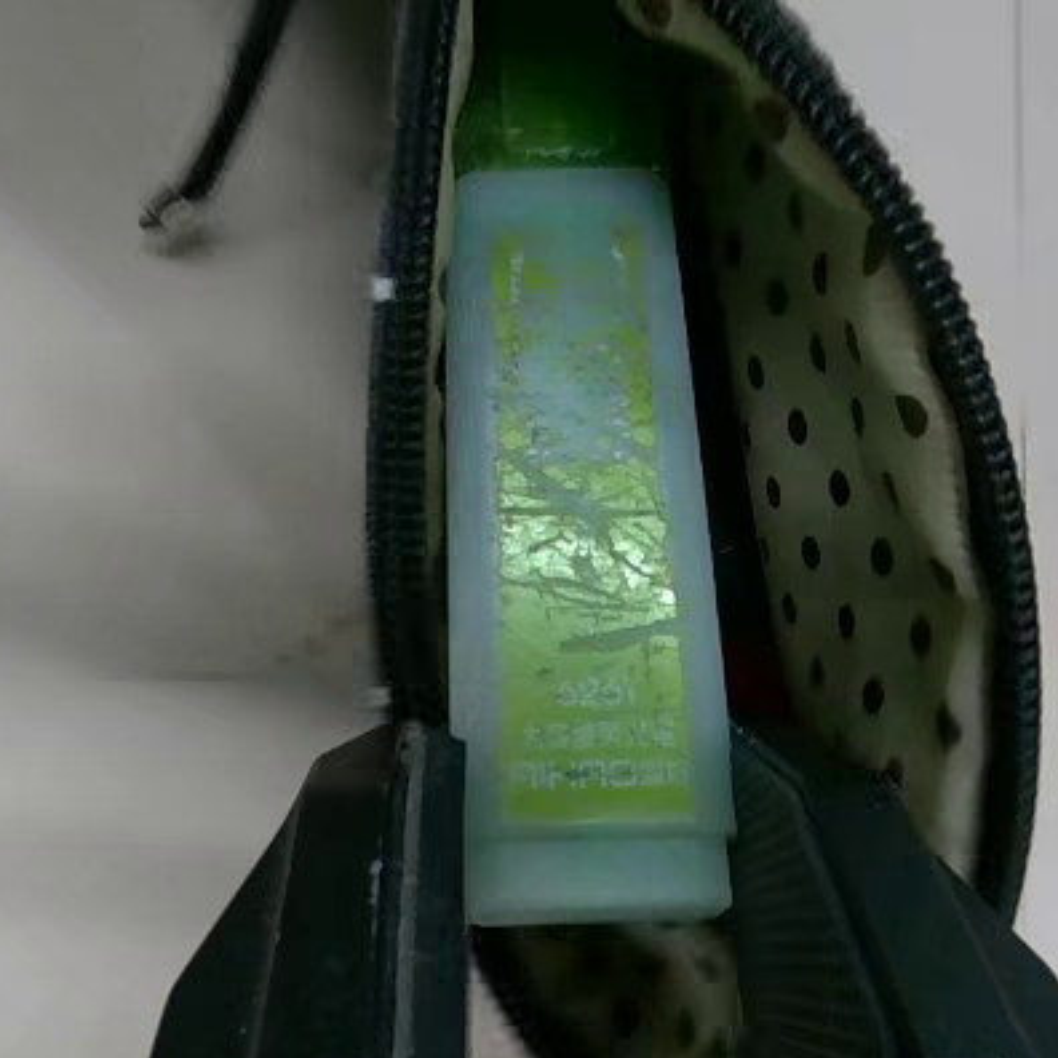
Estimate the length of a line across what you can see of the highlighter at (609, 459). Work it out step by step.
Physical span ≈ 2.3 cm
Edge pixels: (446, 470), (699, 453)
Apparent span = √((699 − 446)² + (470 − 453)²) = 254 px
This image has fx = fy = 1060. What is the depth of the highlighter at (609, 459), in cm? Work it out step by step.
Depth = focal length × physical span ÷ apparent span = 1060 × 2.3 ÷ 254 = 9.6 cm
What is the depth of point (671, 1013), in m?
0.095
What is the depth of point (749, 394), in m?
0.108
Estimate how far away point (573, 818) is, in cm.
8.6
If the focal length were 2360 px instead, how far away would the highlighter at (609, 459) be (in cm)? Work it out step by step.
Depth = focal length × physical span ÷ apparent span = 2360 × 2.3 ÷ 254 = 21.4 cm
